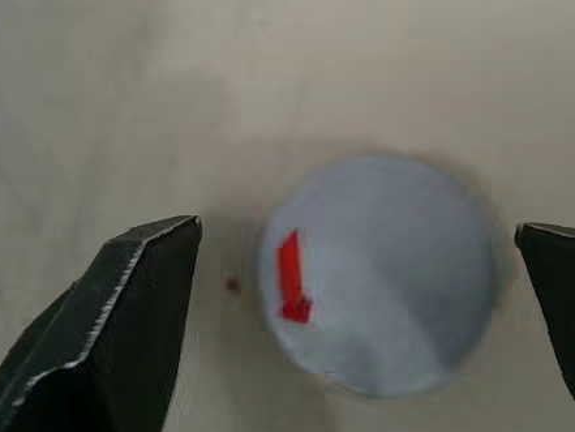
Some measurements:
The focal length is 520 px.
[request] Which one is closer up, the spot at <460, 174> or the spot at <112, 358>?
[reply] the spot at <112, 358>
[request] Where along the depth axis is the spot at <339, 345>, counting from the camera? No need to be exact. Write numbers in words.
[reply] ten centimetres
[request] Tell me if the spot at <443, 360> is beyond 7.2 centimetres from the camera. (yes/no)
[reply] yes
[request] Is the spot at <174, 312> at a shallower depth than the spot at <408, 120>? (yes/no)
[reply] yes
[request] Between the spot at <460, 174> and the spot at <174, 312>, how far is it? No need to be exact. Write numbers in words.
[reply] six centimetres
[request] Need depth of the spot at <279, 105> from the camera. No need to be exact. Write numbers in words.
[reply] twelve centimetres
